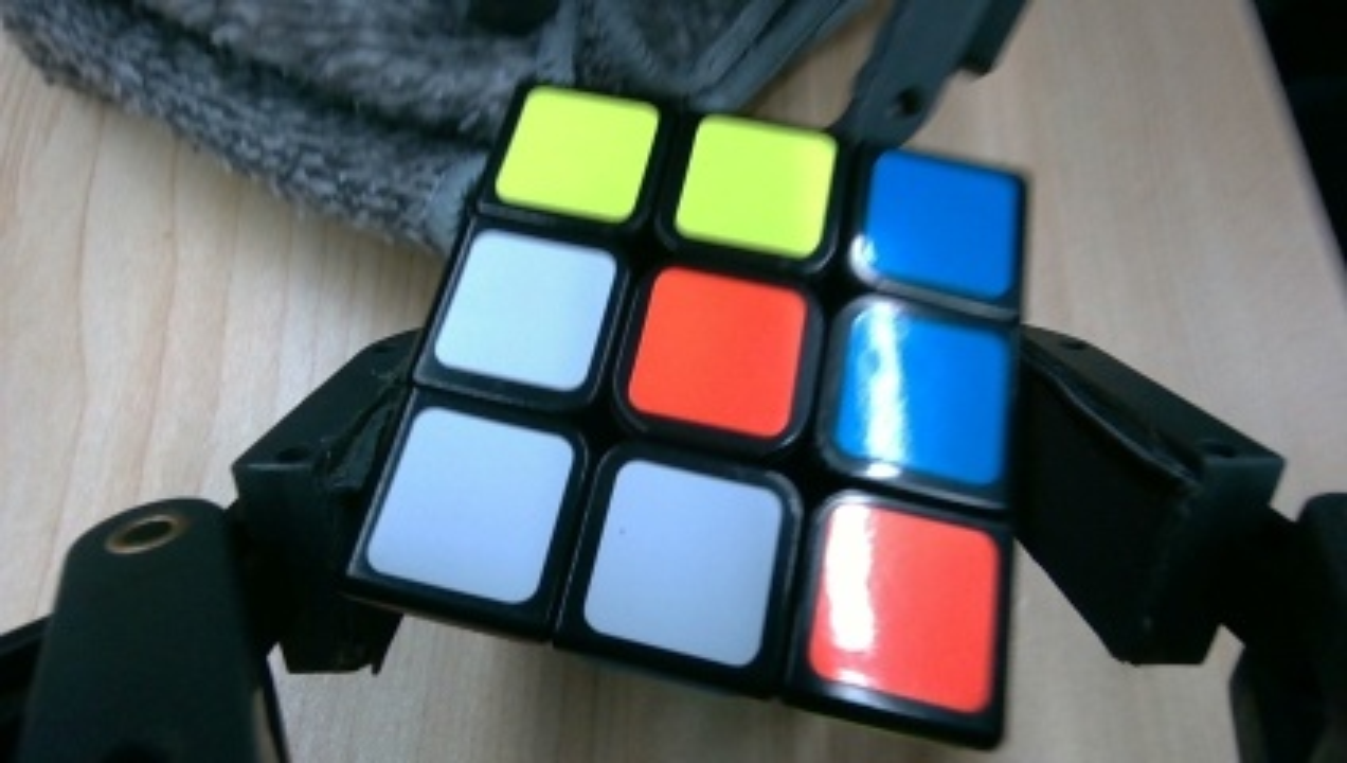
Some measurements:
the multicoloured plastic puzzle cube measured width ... 51 mm
